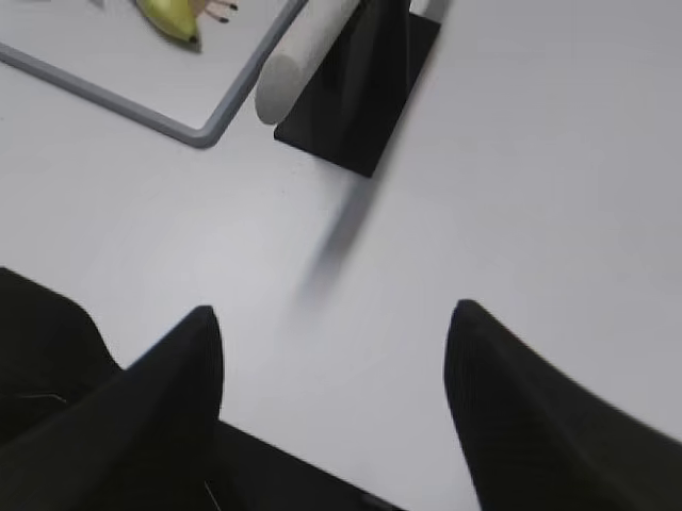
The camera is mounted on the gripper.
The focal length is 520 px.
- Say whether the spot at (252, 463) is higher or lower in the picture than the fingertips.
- Lower
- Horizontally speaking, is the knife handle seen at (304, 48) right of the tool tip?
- No
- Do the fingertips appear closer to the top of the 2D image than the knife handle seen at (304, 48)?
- No
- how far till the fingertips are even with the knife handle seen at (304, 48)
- 0.136 m
